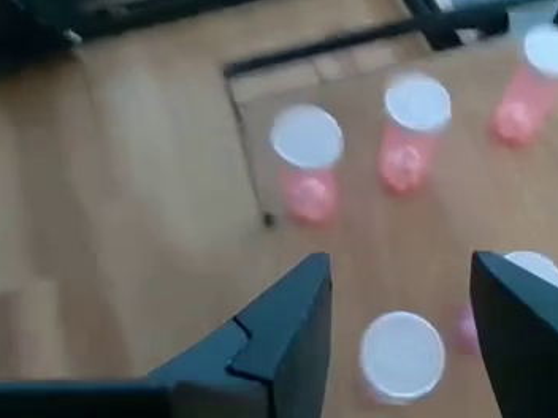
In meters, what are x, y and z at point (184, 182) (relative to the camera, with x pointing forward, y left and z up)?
(0.429, 0.073, 0.022)

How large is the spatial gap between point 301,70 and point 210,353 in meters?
0.429

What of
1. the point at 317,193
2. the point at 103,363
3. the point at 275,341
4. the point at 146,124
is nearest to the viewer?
the point at 275,341

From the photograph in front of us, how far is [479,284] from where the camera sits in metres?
0.097

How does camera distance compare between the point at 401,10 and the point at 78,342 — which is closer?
the point at 78,342

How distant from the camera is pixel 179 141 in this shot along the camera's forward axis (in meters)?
0.447

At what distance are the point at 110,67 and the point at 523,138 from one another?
1.237ft

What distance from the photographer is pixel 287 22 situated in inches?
19.58

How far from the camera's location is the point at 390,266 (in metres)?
0.232

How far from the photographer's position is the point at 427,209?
9.56 inches

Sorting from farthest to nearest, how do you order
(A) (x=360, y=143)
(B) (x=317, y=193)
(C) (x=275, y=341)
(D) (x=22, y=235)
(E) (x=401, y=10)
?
(E) (x=401, y=10) → (D) (x=22, y=235) → (A) (x=360, y=143) → (B) (x=317, y=193) → (C) (x=275, y=341)

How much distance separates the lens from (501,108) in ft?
0.802

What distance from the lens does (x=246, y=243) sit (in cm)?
40.3

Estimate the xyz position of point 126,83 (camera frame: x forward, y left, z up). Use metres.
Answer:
(0.478, 0.133, 0.113)

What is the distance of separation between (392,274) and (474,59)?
5.49 inches

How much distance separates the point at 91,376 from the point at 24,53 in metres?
0.288

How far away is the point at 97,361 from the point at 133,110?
20.9 centimetres

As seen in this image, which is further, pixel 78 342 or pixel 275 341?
pixel 78 342

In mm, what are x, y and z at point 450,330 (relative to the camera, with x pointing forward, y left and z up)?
(218, -75, -53)

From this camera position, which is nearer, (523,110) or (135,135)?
(523,110)

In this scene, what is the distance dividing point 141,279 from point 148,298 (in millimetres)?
16

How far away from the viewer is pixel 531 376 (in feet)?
0.244

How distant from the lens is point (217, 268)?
39.6 cm
